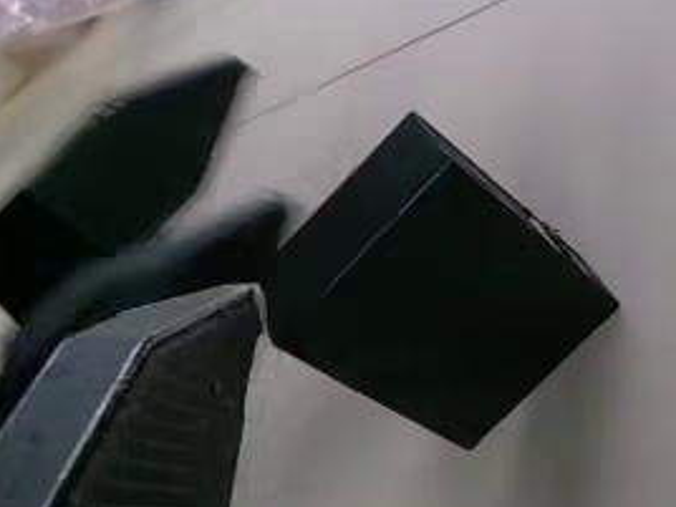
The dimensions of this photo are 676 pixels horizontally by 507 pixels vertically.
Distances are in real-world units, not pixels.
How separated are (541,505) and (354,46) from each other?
0.678ft

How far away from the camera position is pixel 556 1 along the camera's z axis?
0.287m

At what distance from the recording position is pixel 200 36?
1.506 feet

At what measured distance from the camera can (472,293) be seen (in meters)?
0.192

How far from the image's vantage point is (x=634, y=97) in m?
0.240

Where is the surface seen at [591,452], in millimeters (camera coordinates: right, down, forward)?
(51, 41, 196)

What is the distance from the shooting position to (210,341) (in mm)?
89

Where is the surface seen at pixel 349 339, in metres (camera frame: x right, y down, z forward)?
(0.002, 0.016, 0.186)

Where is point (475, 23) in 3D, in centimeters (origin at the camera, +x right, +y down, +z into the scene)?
(4.3, -7.2, 31.2)

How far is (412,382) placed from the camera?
0.199 meters

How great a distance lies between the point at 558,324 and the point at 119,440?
145 mm

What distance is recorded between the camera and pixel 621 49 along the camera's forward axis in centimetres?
25.4

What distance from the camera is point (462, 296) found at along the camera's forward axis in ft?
0.629

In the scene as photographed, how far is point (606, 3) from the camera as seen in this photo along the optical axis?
0.268 metres
